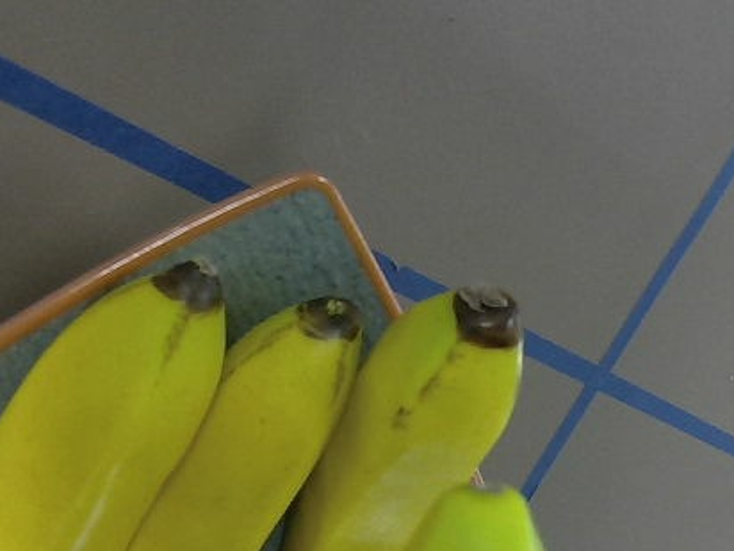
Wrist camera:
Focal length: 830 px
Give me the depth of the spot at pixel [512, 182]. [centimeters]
The depth is 30.9 cm.
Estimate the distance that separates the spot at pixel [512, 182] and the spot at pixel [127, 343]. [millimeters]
180 mm or so.
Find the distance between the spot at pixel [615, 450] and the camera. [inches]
16.0 in from the camera.
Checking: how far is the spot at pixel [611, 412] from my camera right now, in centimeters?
About 39.3 cm.
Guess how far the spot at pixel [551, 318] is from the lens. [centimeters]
It's roughly 34.7 cm from the lens.
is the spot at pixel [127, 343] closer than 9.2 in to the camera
yes
